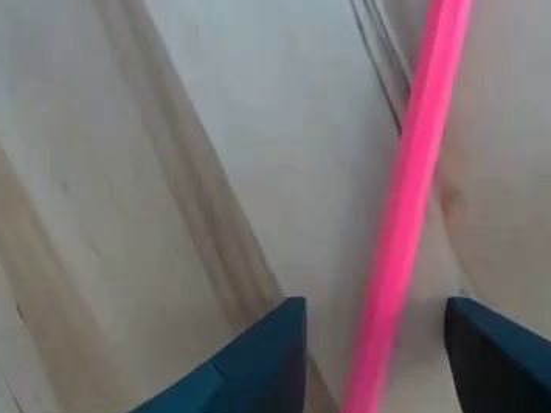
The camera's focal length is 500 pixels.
distance the pink pencil near (413, 154) to point (354, 61) (cm): 2
distance from camera to the pink pencil near (413, 154) (cm): 9
dist point (249, 114) to point (376, 291) (cm): 4
estimated depth of point (410, 267) (cm): 10
point (249, 114) range from camera (cm): 10
depth at point (376, 291) (cm): 10
point (67, 357) distance from viewpoint (cm): 12
point (348, 185) depth from viewpoint (cm): 10
